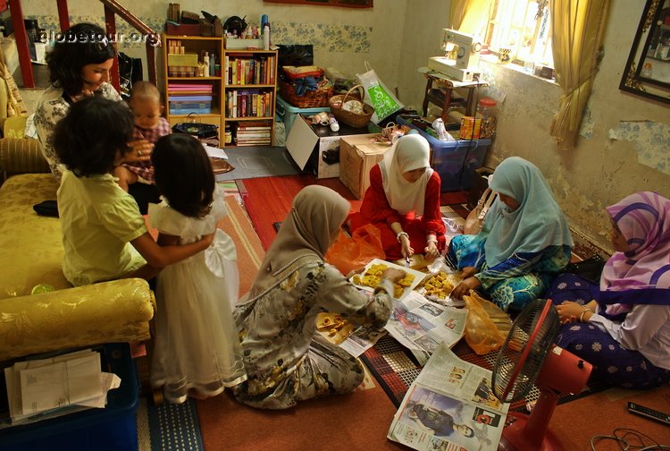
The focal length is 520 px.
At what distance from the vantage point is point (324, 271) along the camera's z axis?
1850 mm

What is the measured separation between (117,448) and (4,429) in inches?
14.4

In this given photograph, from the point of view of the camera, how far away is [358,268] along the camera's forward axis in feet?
9.70

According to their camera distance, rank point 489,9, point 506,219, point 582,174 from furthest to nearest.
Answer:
1. point 489,9
2. point 582,174
3. point 506,219

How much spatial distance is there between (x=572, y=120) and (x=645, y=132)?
469 mm

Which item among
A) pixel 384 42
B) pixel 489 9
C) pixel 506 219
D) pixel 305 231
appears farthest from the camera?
pixel 384 42

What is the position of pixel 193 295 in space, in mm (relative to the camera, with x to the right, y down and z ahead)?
(-506, 251, 1874)

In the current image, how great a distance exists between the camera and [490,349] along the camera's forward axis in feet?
8.20

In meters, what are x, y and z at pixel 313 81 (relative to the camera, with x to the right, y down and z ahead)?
(-0.19, -1.27, 4.63)

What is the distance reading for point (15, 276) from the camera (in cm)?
212

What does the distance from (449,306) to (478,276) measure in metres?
0.24

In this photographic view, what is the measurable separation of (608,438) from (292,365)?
51.4 inches

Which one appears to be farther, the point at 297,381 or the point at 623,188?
the point at 623,188

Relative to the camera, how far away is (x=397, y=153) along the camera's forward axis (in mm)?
3068

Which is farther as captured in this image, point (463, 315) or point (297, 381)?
point (463, 315)

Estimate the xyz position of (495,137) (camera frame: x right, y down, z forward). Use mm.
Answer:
(1277, -701, 4176)

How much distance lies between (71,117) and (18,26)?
2.51m

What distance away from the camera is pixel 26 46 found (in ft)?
11.8

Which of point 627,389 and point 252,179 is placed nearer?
point 627,389

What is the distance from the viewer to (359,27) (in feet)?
16.9

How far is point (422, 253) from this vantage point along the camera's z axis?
317 centimetres

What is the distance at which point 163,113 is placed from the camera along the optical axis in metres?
4.53

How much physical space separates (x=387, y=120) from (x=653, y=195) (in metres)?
2.54
